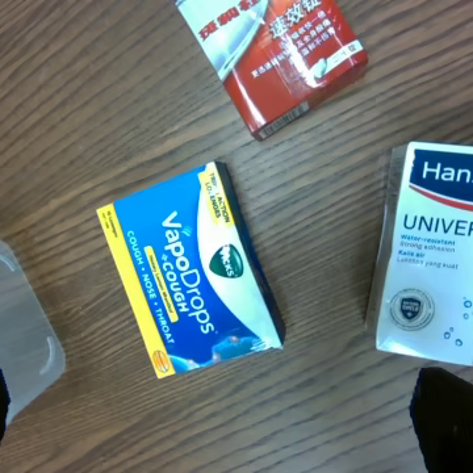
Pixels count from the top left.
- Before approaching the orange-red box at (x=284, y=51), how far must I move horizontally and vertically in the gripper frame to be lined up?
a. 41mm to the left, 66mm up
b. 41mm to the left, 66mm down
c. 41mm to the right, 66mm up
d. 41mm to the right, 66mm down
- c.
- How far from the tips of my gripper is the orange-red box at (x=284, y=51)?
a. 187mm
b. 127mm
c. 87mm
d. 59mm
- a.
